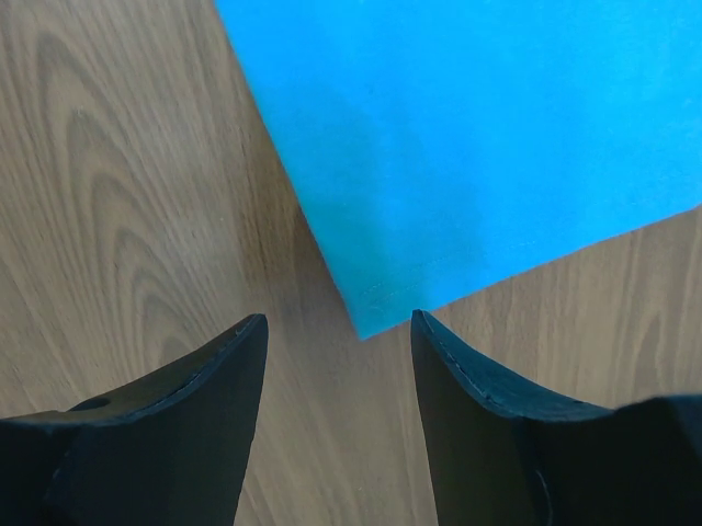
To be in line with the cloth at (464, 141), the fingertips should slide 4.5 centimeters right.
The gripper's remaining advance to be level with the cloth at (464, 141) is 5.1 centimeters.
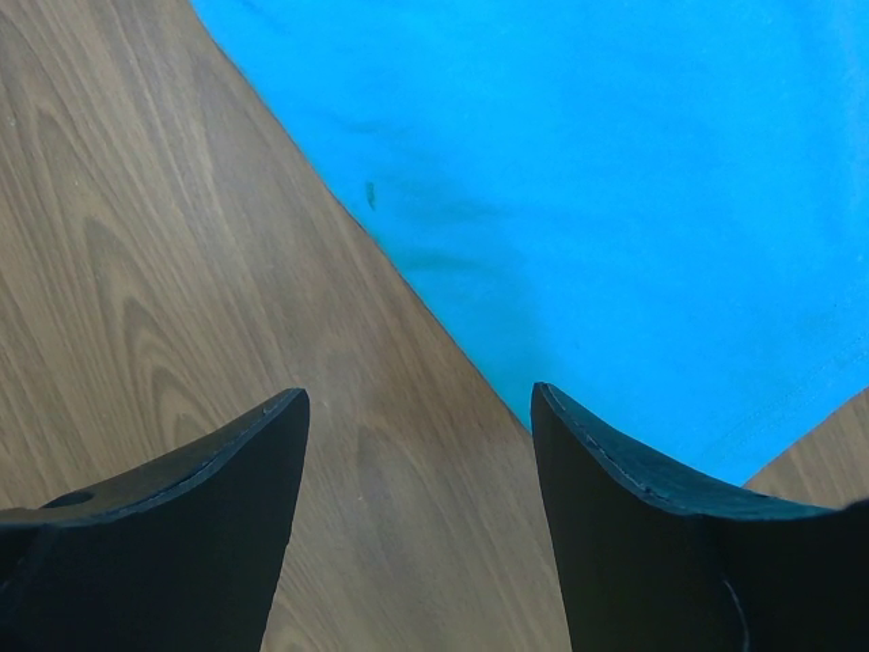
To be in line with the cloth at (617, 189), the fingertips should slide 7.5 centimeters right.
The gripper's remaining advance to be level with the cloth at (617, 189) is 9.3 centimeters.
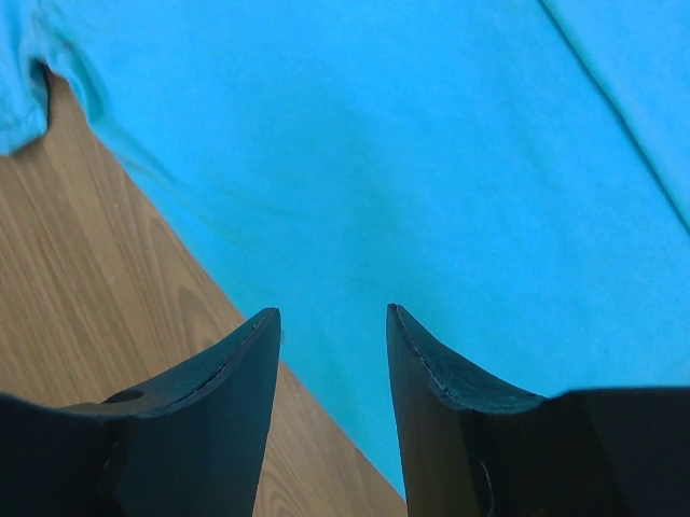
To be in line with the t-shirt at (470, 162), the fingertips should slide 7.6 centimeters right.
The gripper's remaining advance to be level with the t-shirt at (470, 162) is 11.7 centimeters.
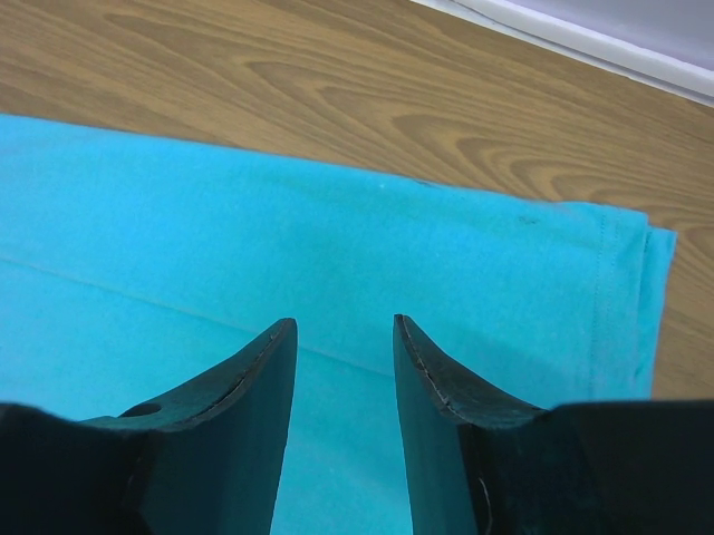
To be in line with the cloth at (152, 251), the fingertips should slide 11.0 centimeters left.
The gripper's remaining advance to be level with the cloth at (152, 251) is 8.6 centimeters.
